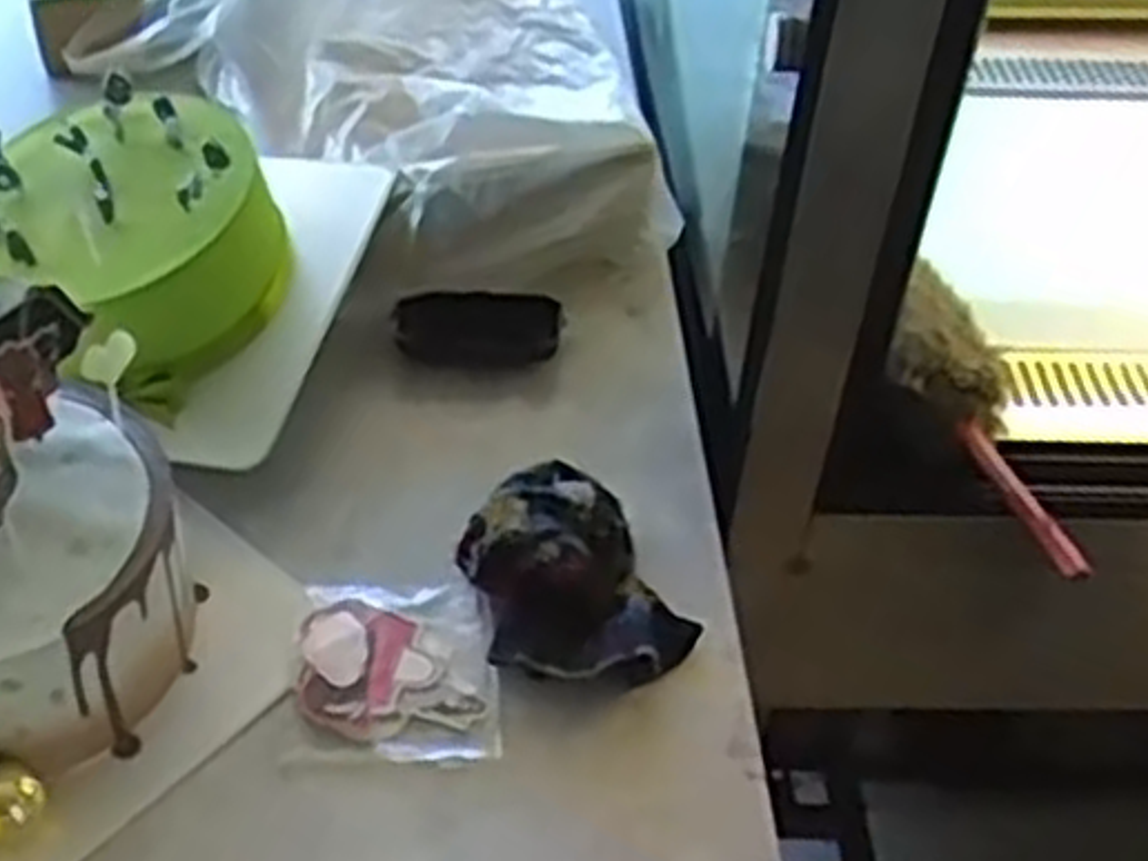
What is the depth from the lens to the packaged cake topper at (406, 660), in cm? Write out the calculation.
Edge pixels: (294, 679), (497, 679)
Actual size across the view ≈ 10.8 cm
Apparent size = 497 − 294 = 203 px
Focal length ≈ 1460 px
Depth = focal length × actual size / apparent size = 1460 × 10.8 / 203 = 77.7 cm
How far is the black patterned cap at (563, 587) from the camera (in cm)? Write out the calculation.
Edge pixels: (511, 473), (648, 683)
Actual size across the view ≈ 13.7 cm
Apparent size = √((648 − 511)² + (683 − 473)²) = 251 px
Depth = focal length × actual size / apparent size = 1460 × 13.7 / 251 = 79.7 cm
